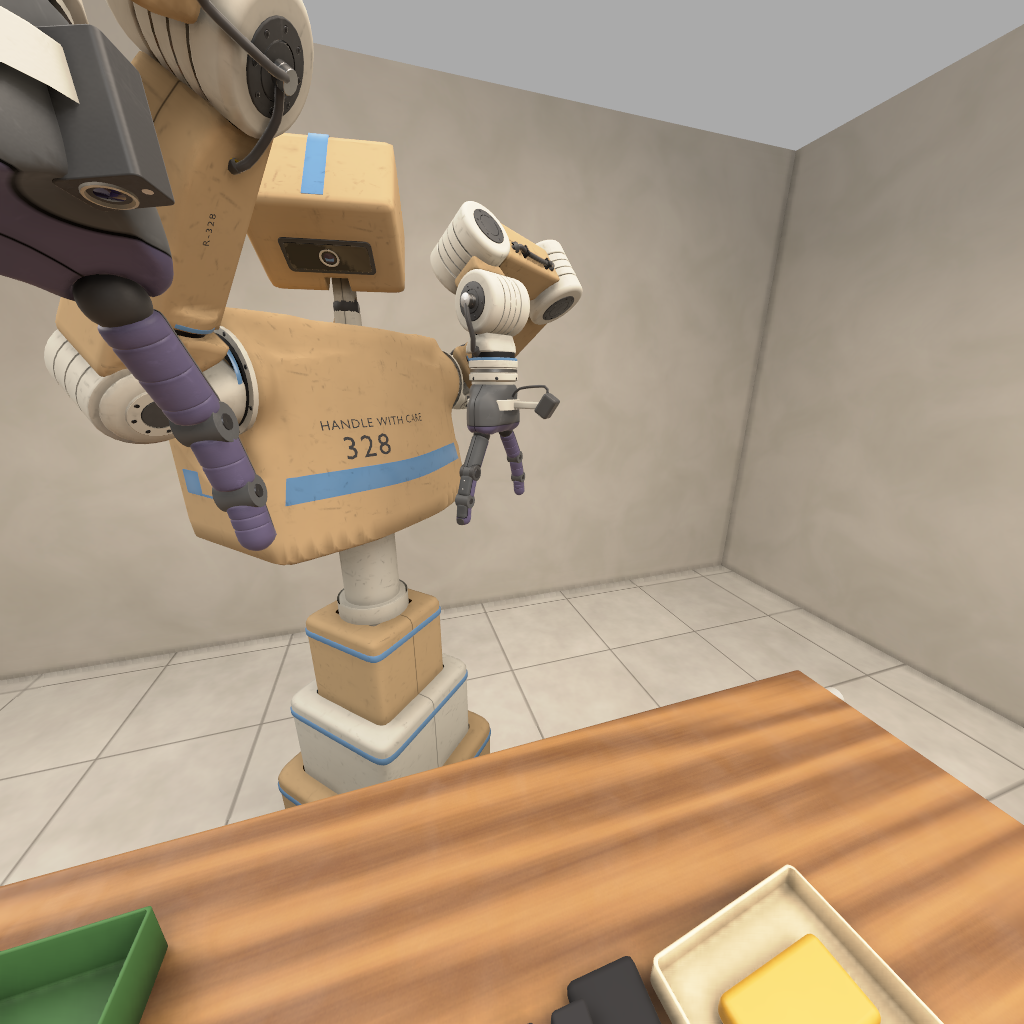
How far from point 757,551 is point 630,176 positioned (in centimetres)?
220.0

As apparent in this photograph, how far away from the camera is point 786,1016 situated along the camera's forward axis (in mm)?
272

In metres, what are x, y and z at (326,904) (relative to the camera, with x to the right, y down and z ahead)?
(-0.163, 0.345, 0.350)

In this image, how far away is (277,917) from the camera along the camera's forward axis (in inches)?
13.45

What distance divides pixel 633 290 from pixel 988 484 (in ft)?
5.504

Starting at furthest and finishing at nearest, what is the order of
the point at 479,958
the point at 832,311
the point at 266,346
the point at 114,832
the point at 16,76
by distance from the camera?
1. the point at 832,311
2. the point at 114,832
3. the point at 266,346
4. the point at 479,958
5. the point at 16,76

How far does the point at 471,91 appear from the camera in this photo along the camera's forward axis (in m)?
1.617

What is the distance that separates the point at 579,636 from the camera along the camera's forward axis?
80.35 inches

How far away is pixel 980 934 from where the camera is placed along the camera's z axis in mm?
332

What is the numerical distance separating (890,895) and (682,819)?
0.173 metres

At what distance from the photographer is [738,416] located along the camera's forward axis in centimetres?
250.1

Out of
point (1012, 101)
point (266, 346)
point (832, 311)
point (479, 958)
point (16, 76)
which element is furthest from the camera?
point (832, 311)

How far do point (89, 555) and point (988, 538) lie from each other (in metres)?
3.651

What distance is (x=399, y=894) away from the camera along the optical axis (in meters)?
0.357

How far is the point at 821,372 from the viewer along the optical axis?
81.87 inches

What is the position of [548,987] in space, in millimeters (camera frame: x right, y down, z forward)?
(28, 361, 302)

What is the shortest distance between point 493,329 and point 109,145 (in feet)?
1.265

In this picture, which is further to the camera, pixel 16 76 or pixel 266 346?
pixel 266 346

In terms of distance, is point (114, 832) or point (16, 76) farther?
point (114, 832)

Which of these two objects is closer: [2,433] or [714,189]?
[2,433]

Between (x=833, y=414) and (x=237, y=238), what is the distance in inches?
100.33

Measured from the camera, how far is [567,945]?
1.066 feet

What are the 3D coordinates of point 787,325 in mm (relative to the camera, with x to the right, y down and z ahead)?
(1540, -1042, 2228)
